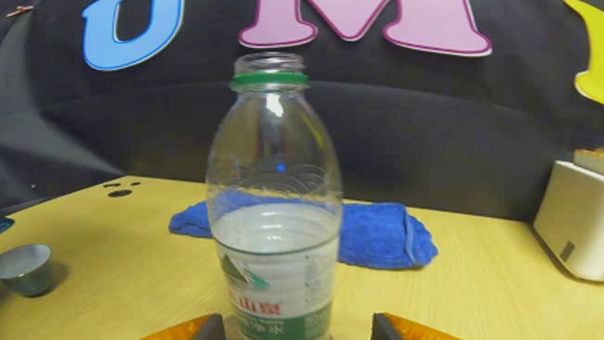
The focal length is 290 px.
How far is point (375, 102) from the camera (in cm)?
40.4
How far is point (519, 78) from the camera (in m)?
0.309
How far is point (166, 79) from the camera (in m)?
0.454
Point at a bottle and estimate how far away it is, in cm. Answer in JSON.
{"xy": [274, 177], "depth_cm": 11.8}
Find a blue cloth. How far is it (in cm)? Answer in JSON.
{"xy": [385, 242], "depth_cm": 35.5}
